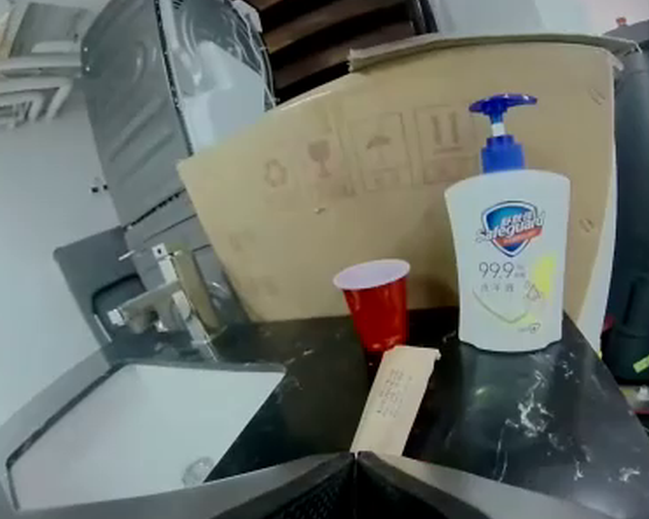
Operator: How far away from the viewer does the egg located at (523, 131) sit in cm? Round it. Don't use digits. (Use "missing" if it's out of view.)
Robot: missing
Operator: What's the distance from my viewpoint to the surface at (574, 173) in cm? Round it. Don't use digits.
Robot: Eighteen centimetres.
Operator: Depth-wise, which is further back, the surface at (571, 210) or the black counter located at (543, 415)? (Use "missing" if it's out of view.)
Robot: The surface at (571, 210).
